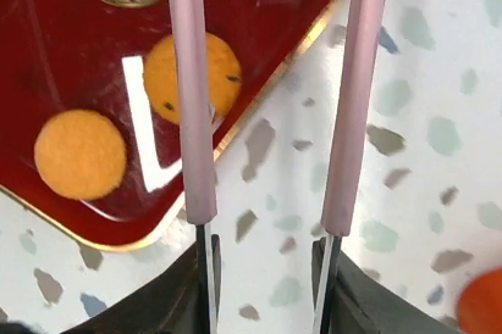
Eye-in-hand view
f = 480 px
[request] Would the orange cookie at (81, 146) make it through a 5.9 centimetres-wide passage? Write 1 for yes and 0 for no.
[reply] 1
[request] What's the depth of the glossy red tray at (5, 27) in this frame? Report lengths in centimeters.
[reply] Somewhere near 20.9 centimetres.
